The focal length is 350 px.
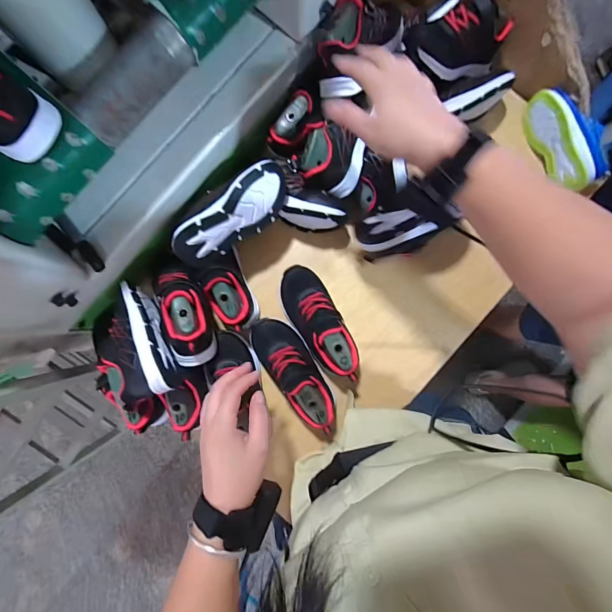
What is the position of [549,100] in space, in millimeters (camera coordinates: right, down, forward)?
(380, -321, 551)

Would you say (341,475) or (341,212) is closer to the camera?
(341,475)

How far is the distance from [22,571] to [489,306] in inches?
74.12

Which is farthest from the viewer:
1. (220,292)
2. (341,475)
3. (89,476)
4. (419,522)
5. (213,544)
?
(89,476)

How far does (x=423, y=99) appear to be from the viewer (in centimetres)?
33.7

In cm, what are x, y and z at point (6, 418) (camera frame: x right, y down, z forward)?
(-45.1, 17.0, 50.5)

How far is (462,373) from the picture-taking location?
1384 millimetres

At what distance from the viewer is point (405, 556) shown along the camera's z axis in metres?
0.210

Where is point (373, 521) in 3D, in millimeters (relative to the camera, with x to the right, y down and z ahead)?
(46, 147, 241)

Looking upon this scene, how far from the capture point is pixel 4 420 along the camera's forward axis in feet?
1.653

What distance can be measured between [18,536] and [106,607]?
436 mm

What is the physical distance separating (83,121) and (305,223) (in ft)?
1.057

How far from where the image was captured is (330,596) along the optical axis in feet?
0.730

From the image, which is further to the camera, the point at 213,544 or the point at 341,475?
the point at 341,475

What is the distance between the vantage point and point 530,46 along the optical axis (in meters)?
0.554

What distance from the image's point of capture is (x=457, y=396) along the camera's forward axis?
1402mm

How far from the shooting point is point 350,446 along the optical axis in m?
0.454

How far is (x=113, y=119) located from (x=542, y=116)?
2.072 ft

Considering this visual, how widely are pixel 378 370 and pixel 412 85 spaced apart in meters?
0.412

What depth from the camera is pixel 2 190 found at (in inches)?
13.43

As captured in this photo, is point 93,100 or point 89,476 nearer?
point 93,100

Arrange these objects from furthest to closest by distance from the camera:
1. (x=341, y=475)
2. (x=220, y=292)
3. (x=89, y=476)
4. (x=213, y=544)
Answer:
1. (x=89, y=476)
2. (x=220, y=292)
3. (x=341, y=475)
4. (x=213, y=544)

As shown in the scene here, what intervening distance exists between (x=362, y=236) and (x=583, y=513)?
0.401 meters
